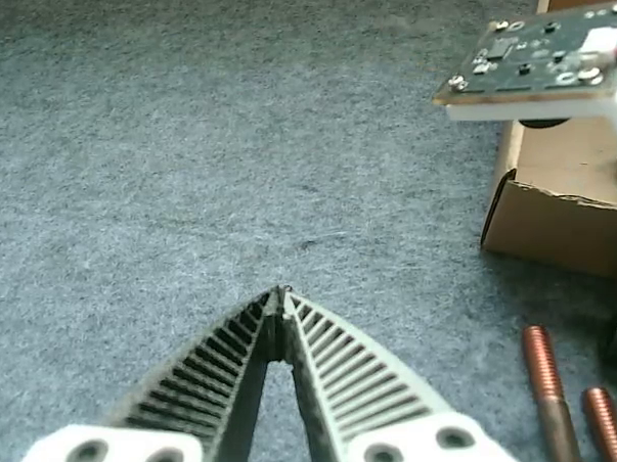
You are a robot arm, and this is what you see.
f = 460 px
closer to camera: the spot at pixel (x=7, y=31) or the box seen at (x=555, y=201)?
Answer: The box seen at (x=555, y=201).
closer to camera: the spot at pixel (x=299, y=335) or the spot at pixel (x=176, y=232)?
Answer: The spot at pixel (x=299, y=335).
closer to camera: the spot at pixel (x=251, y=81) or the spot at pixel (x=14, y=285)?
Answer: The spot at pixel (x=14, y=285).
closer to camera: the spot at pixel (x=15, y=147) or the spot at pixel (x=100, y=368)?
Answer: The spot at pixel (x=100, y=368).
Work out how far the spot at pixel (x=176, y=232) is from the box seen at (x=555, y=201). In inches, please.
Answer: 6.9 inches.
